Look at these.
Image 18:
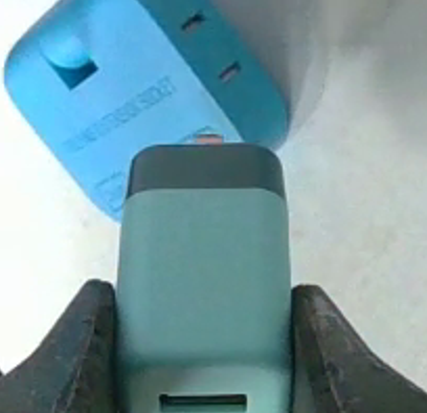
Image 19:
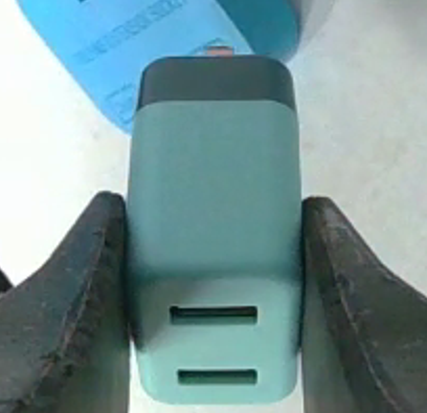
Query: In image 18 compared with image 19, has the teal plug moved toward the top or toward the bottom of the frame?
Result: toward the bottom
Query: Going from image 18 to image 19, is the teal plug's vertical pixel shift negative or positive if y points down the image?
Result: negative
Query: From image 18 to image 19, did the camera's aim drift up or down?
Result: down
